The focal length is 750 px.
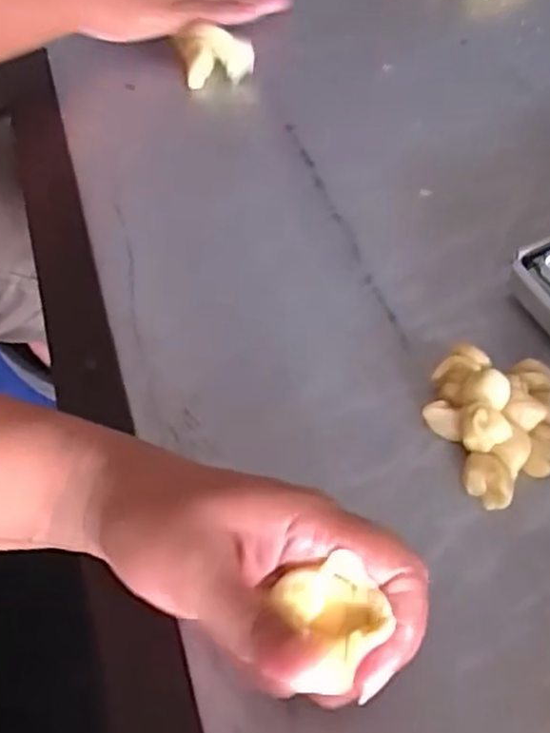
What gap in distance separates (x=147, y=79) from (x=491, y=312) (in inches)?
13.03

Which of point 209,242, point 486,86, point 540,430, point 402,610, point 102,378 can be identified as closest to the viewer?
point 402,610

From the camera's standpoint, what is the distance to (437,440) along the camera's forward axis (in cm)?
38.7

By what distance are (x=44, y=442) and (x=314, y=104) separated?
1.132 ft

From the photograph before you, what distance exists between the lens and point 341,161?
20.24 inches

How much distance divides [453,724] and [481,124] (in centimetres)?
38.9

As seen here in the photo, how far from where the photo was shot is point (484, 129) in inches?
20.52

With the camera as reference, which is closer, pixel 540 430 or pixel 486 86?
pixel 540 430

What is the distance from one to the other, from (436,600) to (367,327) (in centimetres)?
15.8

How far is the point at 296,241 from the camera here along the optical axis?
473 mm

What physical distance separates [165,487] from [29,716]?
152 millimetres

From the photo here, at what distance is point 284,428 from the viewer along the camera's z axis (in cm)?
39.9

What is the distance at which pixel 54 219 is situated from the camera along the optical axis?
1.526ft

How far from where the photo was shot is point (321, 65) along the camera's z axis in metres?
0.589

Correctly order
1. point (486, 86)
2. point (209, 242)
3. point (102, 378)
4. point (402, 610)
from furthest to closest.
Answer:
point (486, 86)
point (209, 242)
point (102, 378)
point (402, 610)

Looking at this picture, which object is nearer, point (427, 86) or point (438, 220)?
point (438, 220)

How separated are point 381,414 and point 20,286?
0.475 m

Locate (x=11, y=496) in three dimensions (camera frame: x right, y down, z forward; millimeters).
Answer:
(-106, 52, 316)

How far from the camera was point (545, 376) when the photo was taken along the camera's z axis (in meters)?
0.389

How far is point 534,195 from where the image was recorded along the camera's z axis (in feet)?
1.549

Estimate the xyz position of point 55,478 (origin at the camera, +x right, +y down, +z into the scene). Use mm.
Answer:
(-87, 44, 311)

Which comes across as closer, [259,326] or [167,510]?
[167,510]

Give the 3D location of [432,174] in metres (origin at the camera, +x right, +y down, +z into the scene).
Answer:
(0.107, -0.130, 0.497)
